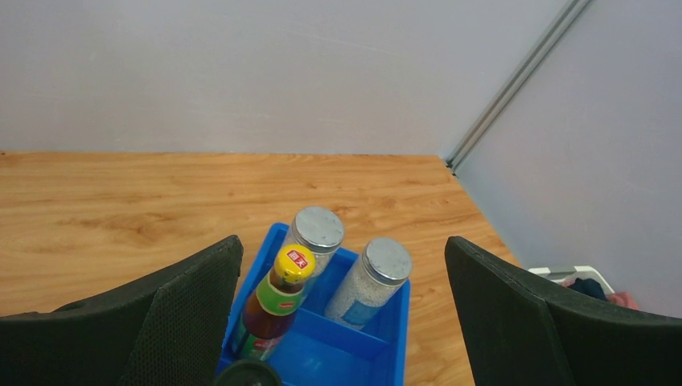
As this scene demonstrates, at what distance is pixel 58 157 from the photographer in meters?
0.48

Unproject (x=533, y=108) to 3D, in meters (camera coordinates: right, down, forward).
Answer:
(0.412, -0.193, 0.761)

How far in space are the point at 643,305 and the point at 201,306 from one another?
787 millimetres

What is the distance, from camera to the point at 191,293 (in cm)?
9.5

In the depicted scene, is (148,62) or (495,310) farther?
(148,62)

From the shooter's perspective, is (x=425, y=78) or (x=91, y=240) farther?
(x=425, y=78)

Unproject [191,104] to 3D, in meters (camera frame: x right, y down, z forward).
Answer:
(-0.236, -0.138, 0.522)

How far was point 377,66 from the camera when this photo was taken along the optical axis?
60.9 cm

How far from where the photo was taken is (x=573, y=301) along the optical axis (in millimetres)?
80

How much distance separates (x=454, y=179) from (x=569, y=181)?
243 mm

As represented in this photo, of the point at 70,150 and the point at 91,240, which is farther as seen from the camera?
the point at 70,150

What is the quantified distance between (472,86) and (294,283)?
0.64 meters

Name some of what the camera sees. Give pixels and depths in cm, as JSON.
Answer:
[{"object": "grey-lidded jars", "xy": [378, 273], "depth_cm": 36.7}, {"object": "yellow-capped bottle", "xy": [281, 297], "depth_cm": 30.0}]

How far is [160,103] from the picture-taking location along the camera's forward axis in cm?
50.1

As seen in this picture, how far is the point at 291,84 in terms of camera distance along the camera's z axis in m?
0.57

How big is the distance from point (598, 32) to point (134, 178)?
2.785 feet

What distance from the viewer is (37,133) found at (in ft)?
1.52

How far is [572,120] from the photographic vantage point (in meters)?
0.70
